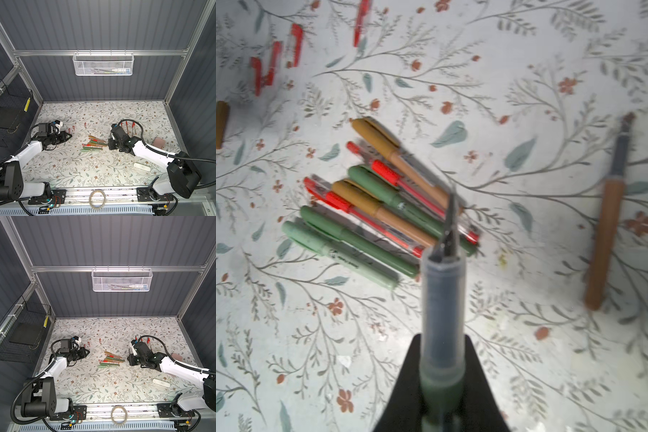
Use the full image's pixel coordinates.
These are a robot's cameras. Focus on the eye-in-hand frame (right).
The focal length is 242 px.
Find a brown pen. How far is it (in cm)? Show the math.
Position in the image: (608, 224)
Opposite edges: (591, 310), (628, 114)
Size in the image = √((628 - 591)² + (310 - 114)²) = 199 px
True size ≈ 12.7 cm
Distance from the camera = focal length × true size / size in the image = 242 × 12.7 / 199 = 15.4 cm
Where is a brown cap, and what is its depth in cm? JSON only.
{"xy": [218, 125], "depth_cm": 31.0}
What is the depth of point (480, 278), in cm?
18.7
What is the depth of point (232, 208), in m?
0.292
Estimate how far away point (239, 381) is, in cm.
25.3
